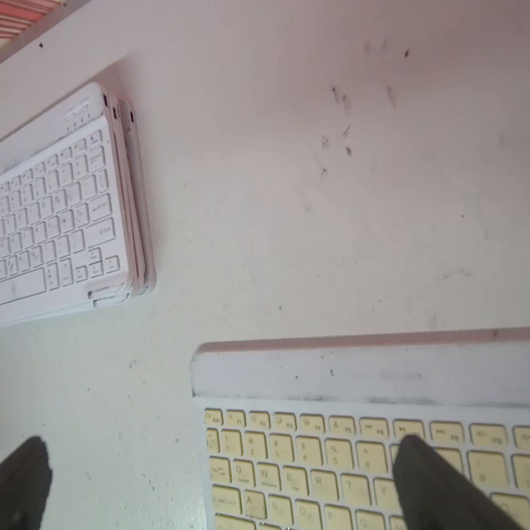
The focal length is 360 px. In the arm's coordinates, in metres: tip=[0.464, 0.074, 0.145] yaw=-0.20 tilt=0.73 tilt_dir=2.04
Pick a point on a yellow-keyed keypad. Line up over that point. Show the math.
Yellow-keyed keypad: at (477, 466)
Spot straight below the gripper: (334, 365)
Error right in the picture ≈ 0.066 m
Error up in the picture ≈ -0.037 m
Picture right, in the arm's axes = (cos(yaw), sin(yaw)) = (cos(-0.20), sin(-0.20)) = (0.980, -0.199)
Picture up, in the arm's axes = (-sin(yaw), cos(yaw)) = (0.199, 0.980)
Move = error right * picture right + error up * picture up = 0.066 * (0.980, -0.199) + (-0.037) * (0.199, 0.980) = (0.057, -0.049) m
Goal = tip + move = (0.464, 0.074) + (0.057, -0.049) = (0.521, 0.025) m
Distance to move = sqrt(0.057^2 + (-0.049)^2) = 0.075 m
Lined up already (within 0.02 m)? 0.075 >= 0.02, so no
